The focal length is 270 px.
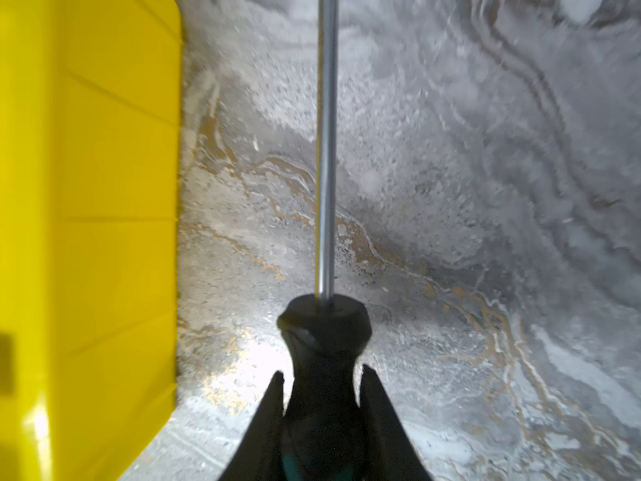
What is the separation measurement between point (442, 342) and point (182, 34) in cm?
21.3

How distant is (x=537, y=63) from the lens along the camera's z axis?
0.13 metres

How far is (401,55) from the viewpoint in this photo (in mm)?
138

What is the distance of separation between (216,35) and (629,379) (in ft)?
0.90

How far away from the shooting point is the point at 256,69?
0.15m

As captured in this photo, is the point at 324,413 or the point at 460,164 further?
the point at 460,164

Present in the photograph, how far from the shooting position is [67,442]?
3.81 inches

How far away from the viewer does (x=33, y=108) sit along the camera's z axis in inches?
3.17

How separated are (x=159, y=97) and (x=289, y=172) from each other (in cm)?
7.1

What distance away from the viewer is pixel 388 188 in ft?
0.47

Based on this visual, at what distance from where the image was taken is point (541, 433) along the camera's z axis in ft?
0.46

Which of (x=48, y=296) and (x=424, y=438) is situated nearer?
(x=48, y=296)

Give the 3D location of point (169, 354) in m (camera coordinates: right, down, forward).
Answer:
(-0.086, 0.060, 0.156)

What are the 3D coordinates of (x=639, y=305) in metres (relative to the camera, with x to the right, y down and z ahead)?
(0.159, 0.030, 0.132)

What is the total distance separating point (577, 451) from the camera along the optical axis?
13.9cm

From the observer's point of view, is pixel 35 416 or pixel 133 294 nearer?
pixel 35 416

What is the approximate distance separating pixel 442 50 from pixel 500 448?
0.650 ft
